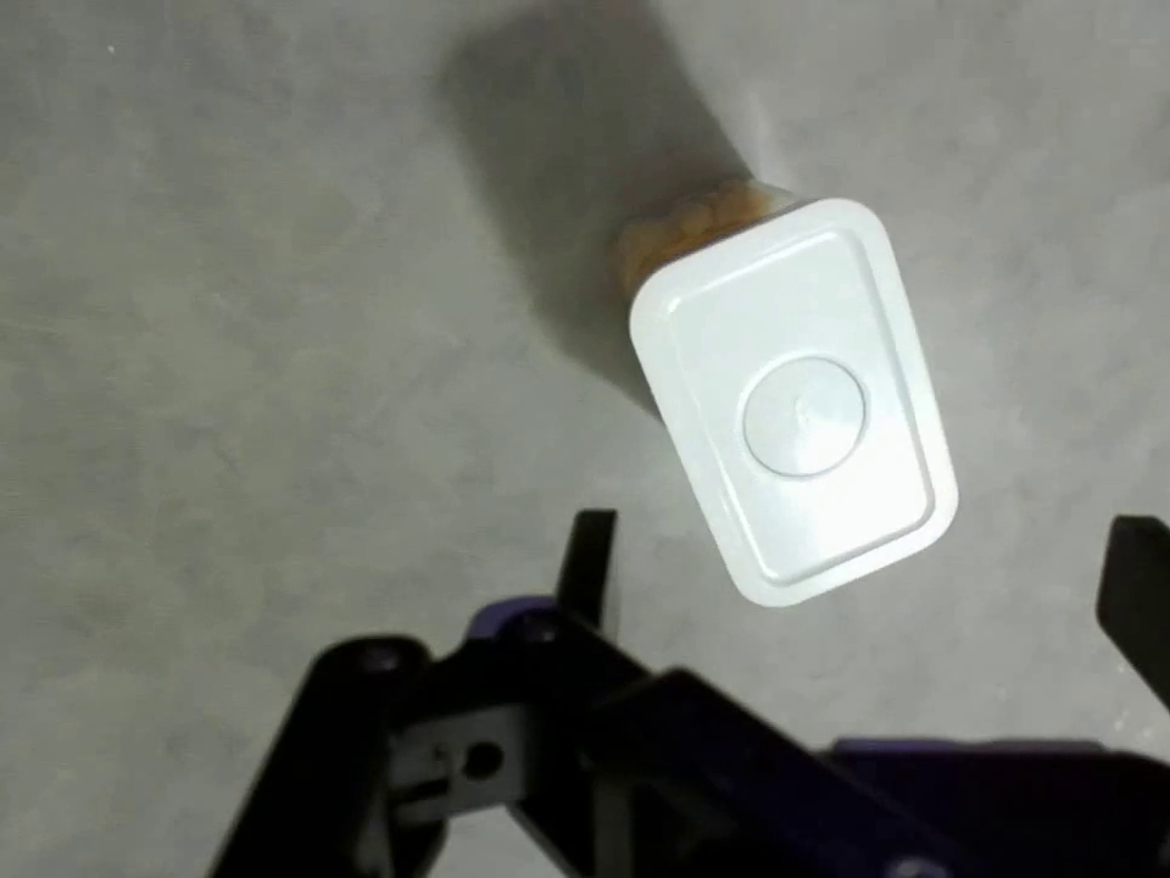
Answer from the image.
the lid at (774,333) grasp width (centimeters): 10.6
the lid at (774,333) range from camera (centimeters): 34.7
